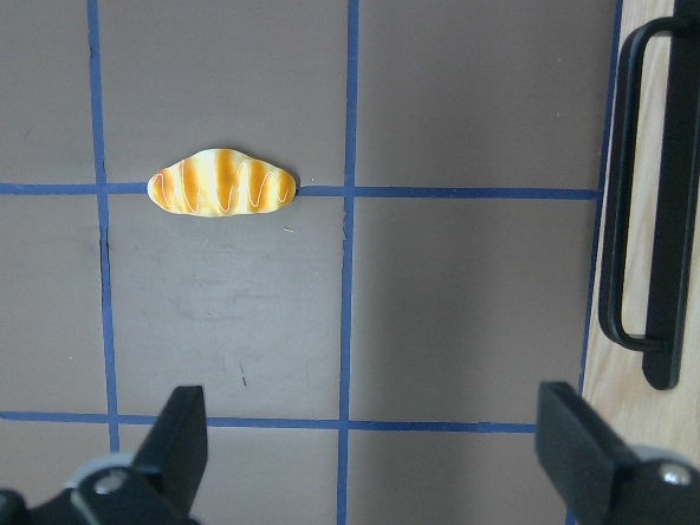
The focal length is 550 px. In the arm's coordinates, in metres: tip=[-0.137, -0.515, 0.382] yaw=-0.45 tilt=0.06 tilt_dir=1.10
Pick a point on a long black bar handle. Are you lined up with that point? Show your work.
Long black bar handle: pixel (633, 51)
Spot straight below the gripper: (352, 242)
Error right in the image ≈ 0.172 m
Error up in the image ≈ 0.136 m
Image right, in the arm's axes = (cos(yaw), sin(yaw)) = (cos(-0.45), sin(-0.45)) = (0.900, -0.435)
Image up, in the arm's axes = (-sin(yaw), cos(yaw)) = (0.435, 0.900)
Move = error right * image right + error up * image up = 0.172 * (0.900, -0.435) + 0.136 * (0.435, 0.900) = (0.214, 0.048) m
New position = tip + move = (-0.137, -0.515) + (0.214, 0.048) = (0.077, -0.467) m
Distance to move = sqrt(0.214^2 + 0.048^2) = 0.219 m
Lined up (within 0.02 m)? 0.219 >= 0.02, so no
